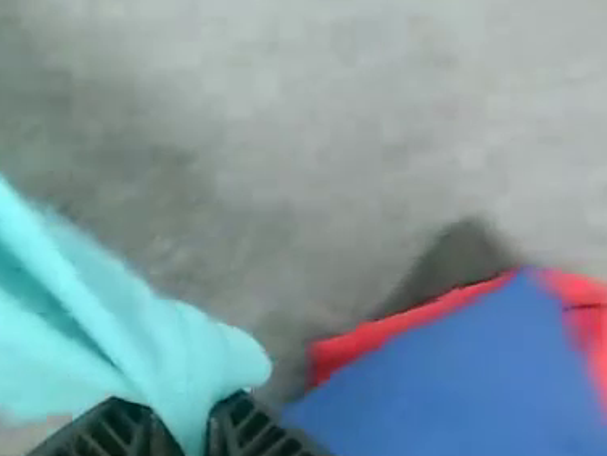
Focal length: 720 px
1. Which is at a greater distance from the camera, the red shirt at pixel (591, 324) or the spot at pixel (335, 419)?
the red shirt at pixel (591, 324)
2. How far back from the lens is the blue shirt at pixel (483, 450)?
approximately 30.1 cm
3. What distance separates the spot at pixel (580, 305) from the camera?
approximately 34.1 cm
4. What distance is the spot at pixel (329, 129) from the camera at?
approximately 33.9 cm
5. I need to know if the spot at pixel (474, 87) is closer than 28 cm to the camera.
no
6. How much distance separates the camera from the spot at pixel (152, 261)?
approximately 29.6 cm
